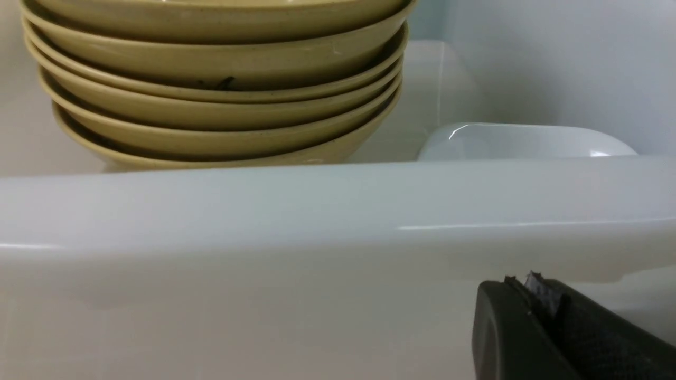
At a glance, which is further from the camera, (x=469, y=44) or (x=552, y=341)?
(x=469, y=44)

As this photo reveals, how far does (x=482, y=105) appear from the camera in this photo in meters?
0.460

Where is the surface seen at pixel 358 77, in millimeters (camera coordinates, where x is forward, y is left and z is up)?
(228, -9, 57)

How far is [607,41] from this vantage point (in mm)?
306

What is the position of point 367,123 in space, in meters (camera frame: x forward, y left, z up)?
(0.252, -0.014, 0.038)

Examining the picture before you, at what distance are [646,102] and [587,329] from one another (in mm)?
232

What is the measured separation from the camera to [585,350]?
8.8 cm

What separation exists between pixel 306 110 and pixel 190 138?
0.174ft

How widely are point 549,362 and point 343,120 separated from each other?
0.169m

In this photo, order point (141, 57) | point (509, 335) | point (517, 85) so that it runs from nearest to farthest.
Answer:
point (509, 335), point (141, 57), point (517, 85)

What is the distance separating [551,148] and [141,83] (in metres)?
0.218

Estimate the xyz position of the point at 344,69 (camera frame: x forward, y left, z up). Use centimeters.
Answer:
(22.5, -0.2, 6.0)

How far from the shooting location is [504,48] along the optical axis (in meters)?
0.442

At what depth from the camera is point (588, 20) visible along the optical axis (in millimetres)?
325

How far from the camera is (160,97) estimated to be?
20.3 cm

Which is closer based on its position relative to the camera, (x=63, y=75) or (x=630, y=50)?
(x=63, y=75)

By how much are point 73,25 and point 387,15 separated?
0.454 feet

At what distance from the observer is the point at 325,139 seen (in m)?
0.237

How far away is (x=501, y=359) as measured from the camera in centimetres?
8.5

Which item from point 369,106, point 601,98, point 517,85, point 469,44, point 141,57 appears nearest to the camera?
point 141,57

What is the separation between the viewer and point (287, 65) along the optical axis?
0.206 m

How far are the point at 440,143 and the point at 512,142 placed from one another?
0.046 m

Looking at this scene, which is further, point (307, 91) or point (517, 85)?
point (517, 85)
